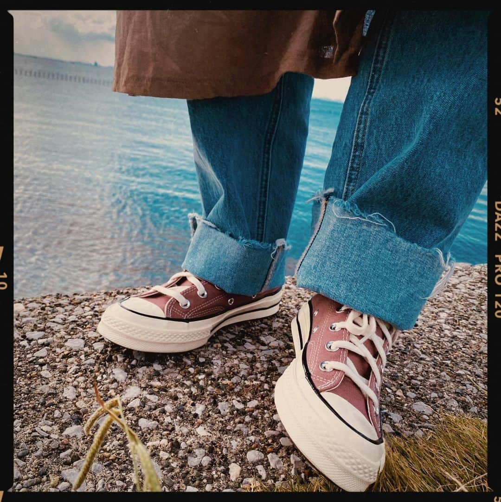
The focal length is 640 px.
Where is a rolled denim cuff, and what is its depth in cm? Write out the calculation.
Position in the image: (369, 264)
Endpoints: (313, 234), (428, 296)
Size in pixels = sqrt((428 - 313)^2 + (296 - 234)^2) = 131 px
Physical size ≈ 16.6 cm
Distance from the camera = focal length * physical size / size in pixels = 640 * 16.6 / 131 = 81.1 cm
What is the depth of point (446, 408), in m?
0.935
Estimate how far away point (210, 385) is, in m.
0.912
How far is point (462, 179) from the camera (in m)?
0.777
